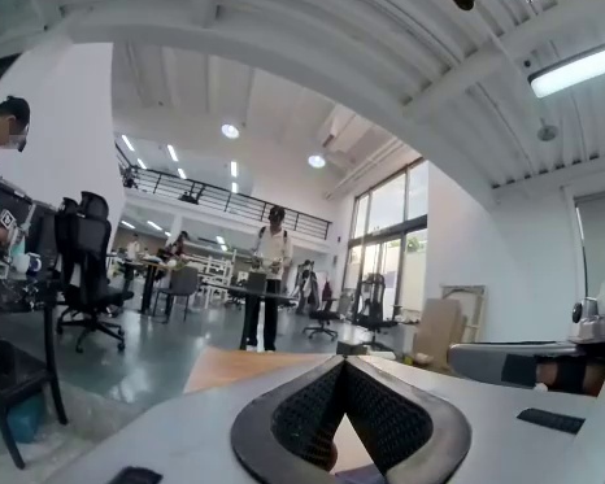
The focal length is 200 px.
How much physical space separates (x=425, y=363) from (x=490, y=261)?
1692 millimetres

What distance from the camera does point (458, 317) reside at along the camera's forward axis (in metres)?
2.015

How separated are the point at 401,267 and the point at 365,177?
10.618 feet

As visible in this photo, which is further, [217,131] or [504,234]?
[217,131]

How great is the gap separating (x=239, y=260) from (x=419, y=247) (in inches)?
234.82

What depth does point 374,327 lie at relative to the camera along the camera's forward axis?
98.39 inches

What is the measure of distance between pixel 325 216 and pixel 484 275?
5.709m

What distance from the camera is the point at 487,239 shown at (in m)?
2.033

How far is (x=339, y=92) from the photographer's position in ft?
4.560

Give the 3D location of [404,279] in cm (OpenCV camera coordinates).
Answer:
(218.0, 80.3, 379.7)

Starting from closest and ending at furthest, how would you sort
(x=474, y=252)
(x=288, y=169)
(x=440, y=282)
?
(x=474, y=252) → (x=440, y=282) → (x=288, y=169)

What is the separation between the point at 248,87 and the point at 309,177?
11.419 ft

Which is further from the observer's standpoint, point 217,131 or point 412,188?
point 217,131

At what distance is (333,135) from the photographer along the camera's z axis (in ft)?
15.540

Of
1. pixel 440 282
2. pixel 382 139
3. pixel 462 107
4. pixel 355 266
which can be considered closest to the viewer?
pixel 462 107

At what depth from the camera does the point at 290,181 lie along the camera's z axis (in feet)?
22.640

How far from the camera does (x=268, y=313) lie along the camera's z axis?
202.2 cm

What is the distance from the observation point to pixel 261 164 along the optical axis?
6.565m

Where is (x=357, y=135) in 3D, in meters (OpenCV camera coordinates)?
(1.387, -2.902, 4.843)

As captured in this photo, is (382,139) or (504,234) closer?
(504,234)

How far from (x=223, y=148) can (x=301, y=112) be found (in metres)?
2.850

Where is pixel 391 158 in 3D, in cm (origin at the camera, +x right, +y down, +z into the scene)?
(229.0, -227.7, 471.6)

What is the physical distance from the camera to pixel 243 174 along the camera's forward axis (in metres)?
6.742
